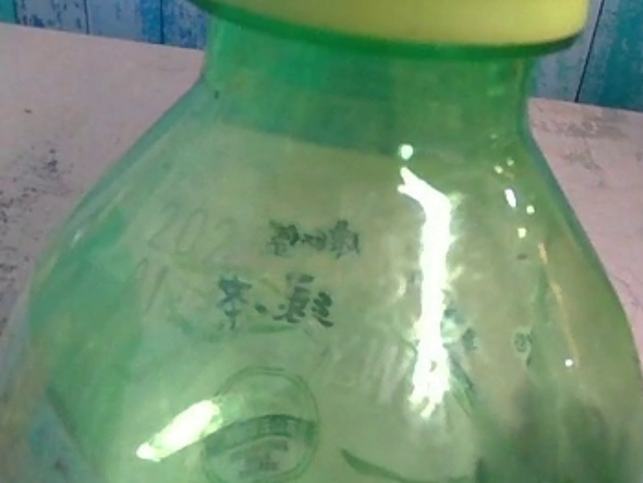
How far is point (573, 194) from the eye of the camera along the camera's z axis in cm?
46.5

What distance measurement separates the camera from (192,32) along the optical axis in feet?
2.27

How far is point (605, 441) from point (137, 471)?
4.2cm

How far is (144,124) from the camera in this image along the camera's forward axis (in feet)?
1.63

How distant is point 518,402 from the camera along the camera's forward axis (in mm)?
65

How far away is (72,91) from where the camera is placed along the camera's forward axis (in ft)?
1.74

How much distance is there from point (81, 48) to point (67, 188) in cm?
24.9

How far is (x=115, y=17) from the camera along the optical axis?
0.70 m

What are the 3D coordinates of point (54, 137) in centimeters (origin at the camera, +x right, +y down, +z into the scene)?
(-17.7, -6.9, 46.5)

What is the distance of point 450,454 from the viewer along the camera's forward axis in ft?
0.20

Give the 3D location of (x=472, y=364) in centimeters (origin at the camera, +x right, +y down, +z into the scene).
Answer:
(1.3, 1.0, 6.4)

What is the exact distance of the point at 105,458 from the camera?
0.06m

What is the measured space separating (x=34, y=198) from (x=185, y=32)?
345 millimetres

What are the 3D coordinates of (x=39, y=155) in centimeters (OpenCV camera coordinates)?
(-17.7, -5.3, 44.2)

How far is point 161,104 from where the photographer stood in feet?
1.72
